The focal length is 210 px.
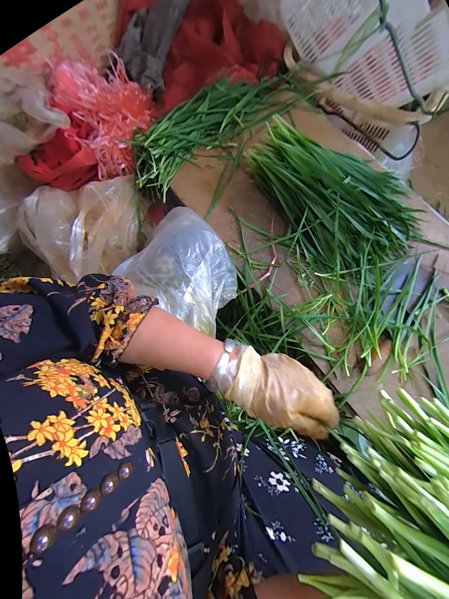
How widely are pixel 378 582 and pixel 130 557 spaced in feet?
0.47

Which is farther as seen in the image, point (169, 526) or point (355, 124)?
point (355, 124)

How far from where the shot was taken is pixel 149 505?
0.502ft

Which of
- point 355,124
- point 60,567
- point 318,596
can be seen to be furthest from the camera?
point 355,124

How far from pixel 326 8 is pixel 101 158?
657 millimetres

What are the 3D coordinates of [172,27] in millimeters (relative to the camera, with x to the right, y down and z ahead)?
(-133, -697, 549)

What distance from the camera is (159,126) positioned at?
0.51 metres

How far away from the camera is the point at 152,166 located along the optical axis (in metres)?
0.53

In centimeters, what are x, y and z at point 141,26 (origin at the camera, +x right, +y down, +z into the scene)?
(-20.6, -67.4, 53.0)

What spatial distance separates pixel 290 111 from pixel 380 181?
30.1 cm

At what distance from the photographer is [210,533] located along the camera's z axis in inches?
8.65

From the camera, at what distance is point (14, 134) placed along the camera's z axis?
1.871 feet

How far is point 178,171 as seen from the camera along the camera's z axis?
0.55 meters

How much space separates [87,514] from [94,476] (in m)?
0.02

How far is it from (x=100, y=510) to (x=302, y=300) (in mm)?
431

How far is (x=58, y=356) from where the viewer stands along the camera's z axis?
19.8 cm

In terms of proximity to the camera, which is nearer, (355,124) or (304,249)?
(304,249)

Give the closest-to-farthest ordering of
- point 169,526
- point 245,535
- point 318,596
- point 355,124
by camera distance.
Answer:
1. point 169,526
2. point 318,596
3. point 245,535
4. point 355,124

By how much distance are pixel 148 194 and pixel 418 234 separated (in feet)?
2.21

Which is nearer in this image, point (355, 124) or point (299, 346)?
point (299, 346)

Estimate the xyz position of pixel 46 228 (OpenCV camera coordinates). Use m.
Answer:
(-0.489, -0.195, 0.589)

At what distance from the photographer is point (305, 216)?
0.46m

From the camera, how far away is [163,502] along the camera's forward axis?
0.16 metres
